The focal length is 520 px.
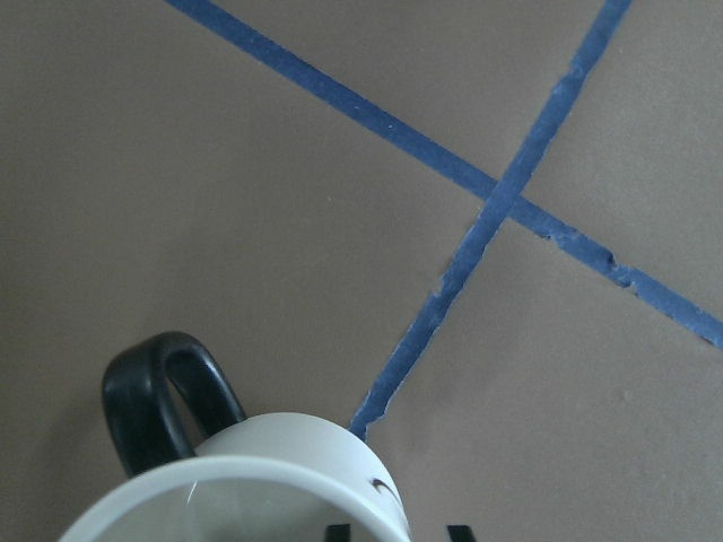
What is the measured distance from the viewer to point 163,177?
0.21 meters

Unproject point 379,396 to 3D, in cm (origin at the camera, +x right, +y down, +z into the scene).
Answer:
(0.7, 4.8, 20.2)

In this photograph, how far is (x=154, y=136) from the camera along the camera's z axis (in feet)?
0.68

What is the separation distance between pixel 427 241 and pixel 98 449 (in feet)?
0.49

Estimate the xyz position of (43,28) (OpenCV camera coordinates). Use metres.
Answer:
(-0.129, -0.099, 0.211)

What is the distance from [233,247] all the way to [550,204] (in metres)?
0.13

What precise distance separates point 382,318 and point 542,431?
0.08 m

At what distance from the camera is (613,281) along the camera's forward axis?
0.21 metres

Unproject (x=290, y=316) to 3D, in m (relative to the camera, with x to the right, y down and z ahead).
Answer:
(-0.027, 0.017, 0.204)

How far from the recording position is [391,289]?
20.6cm

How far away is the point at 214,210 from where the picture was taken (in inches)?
8.14

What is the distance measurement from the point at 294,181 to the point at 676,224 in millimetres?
153

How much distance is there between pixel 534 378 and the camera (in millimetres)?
204

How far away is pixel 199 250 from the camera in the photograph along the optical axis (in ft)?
0.67

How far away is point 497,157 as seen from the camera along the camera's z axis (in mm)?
210

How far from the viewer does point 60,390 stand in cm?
20.0

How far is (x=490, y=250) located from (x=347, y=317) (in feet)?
0.20

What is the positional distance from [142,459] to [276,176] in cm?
11.7
